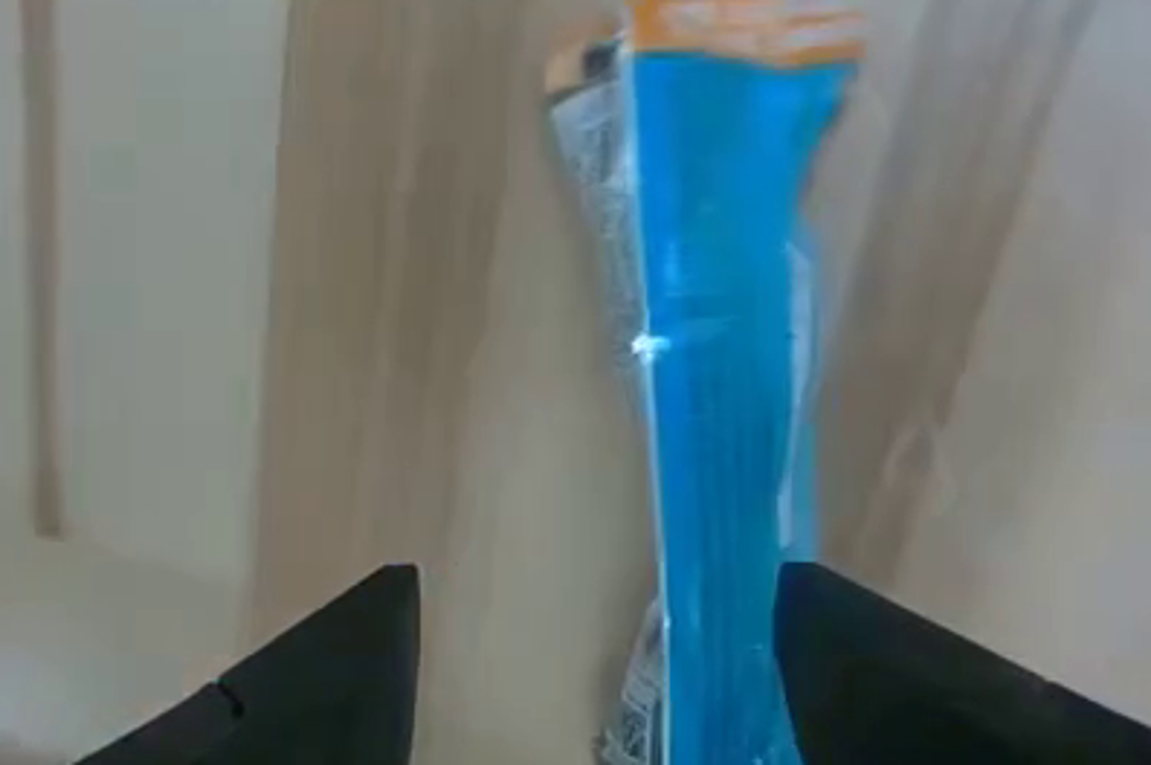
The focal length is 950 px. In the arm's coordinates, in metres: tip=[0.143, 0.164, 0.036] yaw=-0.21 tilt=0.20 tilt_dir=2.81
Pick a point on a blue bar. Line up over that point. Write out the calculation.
Blue bar: at (723, 389)
Spot straight below the gripper: (632, 459)
Offset right in the picture ≈ 0.012 m
Offset up in the picture ≈ 0.019 m
Picture right, in the arm's axes = (cos(yaw), sin(yaw)) = (cos(-0.21), sin(-0.21)) = (0.978, -0.208)
Picture up, in the arm's axes = (-sin(yaw), cos(yaw)) = (0.208, 0.978)
Move = offset right * picture right + offset up * picture up = 0.012 * (0.978, -0.208) + 0.019 * (0.208, 0.978) = (0.016, 0.016) m
New position = tip + move = (0.143, 0.164) + (0.016, 0.016) = (0.159, 0.180) m
Length of the move = sqrt(0.016^2 + 0.016^2) = 0.023 m
Lined up already (within 0.02 m)? 0.023 >= 0.02, so no
